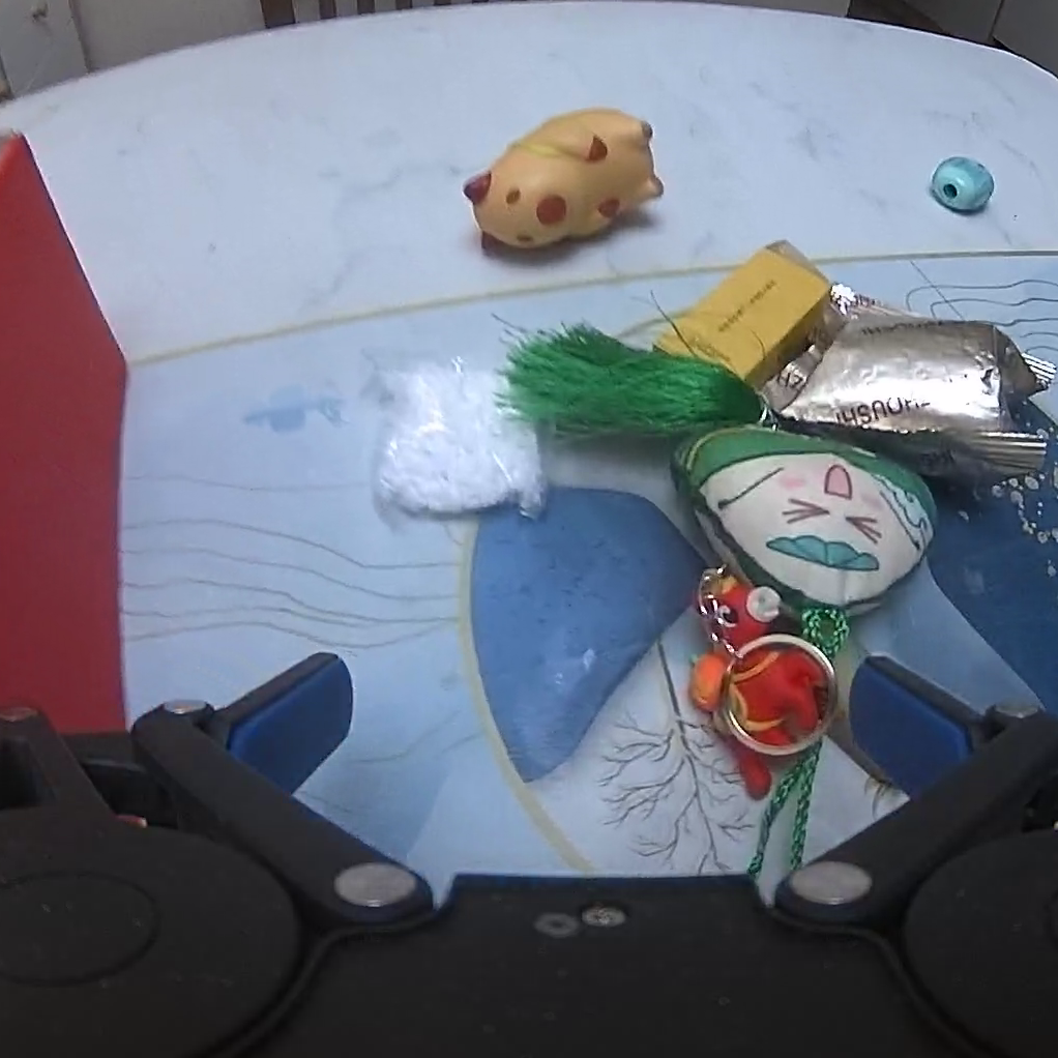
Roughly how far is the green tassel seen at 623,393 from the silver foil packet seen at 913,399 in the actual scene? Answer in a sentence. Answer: It comes to 0.089 metres.
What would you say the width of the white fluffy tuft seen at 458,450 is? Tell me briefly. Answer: About 0.050 metres.
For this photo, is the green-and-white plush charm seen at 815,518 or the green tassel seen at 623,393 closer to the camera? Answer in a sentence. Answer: The green-and-white plush charm sits closer.
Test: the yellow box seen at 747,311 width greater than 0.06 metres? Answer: No.
